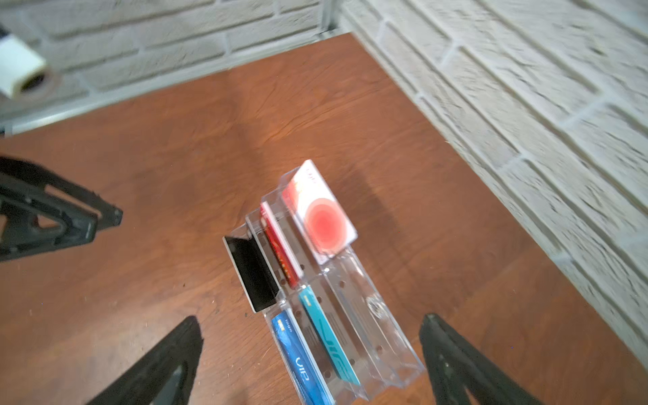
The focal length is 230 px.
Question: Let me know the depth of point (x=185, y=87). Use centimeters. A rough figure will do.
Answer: Close to 42 cm.

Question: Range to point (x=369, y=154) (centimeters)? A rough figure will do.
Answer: Its depth is about 38 cm.

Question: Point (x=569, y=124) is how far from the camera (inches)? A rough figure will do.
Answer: Looks like 11 in.

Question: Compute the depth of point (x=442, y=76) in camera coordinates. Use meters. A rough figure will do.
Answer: I'd say 0.38 m.

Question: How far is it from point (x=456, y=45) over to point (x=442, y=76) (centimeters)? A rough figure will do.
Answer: About 4 cm.

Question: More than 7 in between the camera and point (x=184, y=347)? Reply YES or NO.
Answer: NO

